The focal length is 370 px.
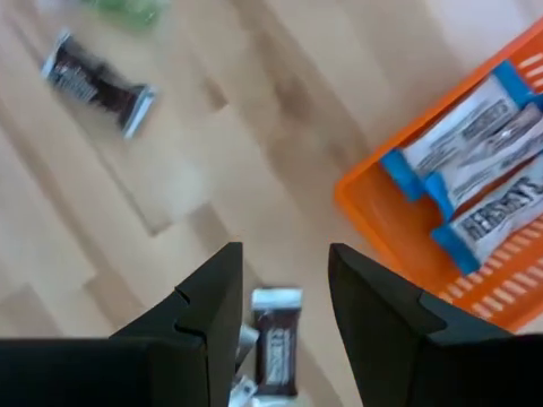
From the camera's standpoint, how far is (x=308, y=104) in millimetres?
229

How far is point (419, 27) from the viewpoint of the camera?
225 mm

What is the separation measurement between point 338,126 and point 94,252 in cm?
17.6

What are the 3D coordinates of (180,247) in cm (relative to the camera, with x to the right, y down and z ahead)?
(-5.9, 2.8, 23.6)

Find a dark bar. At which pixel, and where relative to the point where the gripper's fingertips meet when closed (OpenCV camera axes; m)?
(274, 338), offset (-0.006, 0.067, 0.122)

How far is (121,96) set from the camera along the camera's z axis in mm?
217

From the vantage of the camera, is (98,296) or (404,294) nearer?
(404,294)

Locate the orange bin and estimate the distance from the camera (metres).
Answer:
(444,282), 0.231 metres

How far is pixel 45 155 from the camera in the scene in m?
0.231

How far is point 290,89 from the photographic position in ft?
0.748

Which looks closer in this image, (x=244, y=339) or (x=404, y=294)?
(x=404, y=294)

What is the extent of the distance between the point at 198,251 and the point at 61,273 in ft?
0.302

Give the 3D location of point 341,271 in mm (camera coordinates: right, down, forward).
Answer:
(18, 18, 97)

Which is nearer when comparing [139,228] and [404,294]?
[404,294]

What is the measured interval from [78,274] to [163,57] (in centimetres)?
15.0

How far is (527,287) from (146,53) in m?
0.254

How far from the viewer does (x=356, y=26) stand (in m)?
0.225

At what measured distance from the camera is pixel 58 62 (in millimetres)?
218

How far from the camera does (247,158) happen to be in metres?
0.231
